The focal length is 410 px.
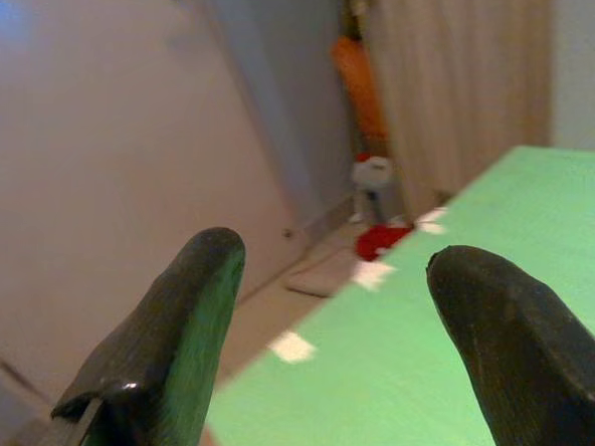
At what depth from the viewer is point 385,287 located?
449mm

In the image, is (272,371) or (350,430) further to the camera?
(272,371)

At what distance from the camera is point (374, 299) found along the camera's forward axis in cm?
44.0

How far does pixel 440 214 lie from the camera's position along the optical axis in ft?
1.743

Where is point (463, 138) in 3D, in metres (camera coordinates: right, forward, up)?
(0.359, 0.876, 0.183)

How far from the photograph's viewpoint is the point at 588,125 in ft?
1.793

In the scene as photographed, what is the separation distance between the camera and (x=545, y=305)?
0.067 meters

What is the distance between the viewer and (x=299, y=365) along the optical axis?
15.89 inches

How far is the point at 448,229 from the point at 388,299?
5.19 inches

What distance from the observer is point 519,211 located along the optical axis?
18.88 inches

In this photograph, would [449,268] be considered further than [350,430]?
No

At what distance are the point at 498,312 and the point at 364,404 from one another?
0.303 meters

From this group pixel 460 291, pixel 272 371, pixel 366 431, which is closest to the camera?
pixel 460 291

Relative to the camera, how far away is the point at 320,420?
1.130ft

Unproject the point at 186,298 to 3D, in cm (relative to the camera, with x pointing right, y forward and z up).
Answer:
(-1.9, 7.0, -1.3)

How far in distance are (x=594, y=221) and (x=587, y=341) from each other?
452mm

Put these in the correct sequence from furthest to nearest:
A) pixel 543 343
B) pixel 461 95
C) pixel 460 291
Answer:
pixel 461 95 → pixel 460 291 → pixel 543 343

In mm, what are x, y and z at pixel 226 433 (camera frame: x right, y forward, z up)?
(-64, 367, -190)

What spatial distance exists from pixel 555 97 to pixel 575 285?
32.8 cm

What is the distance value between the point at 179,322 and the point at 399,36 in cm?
94.5

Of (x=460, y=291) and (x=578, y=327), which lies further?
(x=460, y=291)

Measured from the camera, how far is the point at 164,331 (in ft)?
0.205

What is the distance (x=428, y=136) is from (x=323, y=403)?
2.425ft
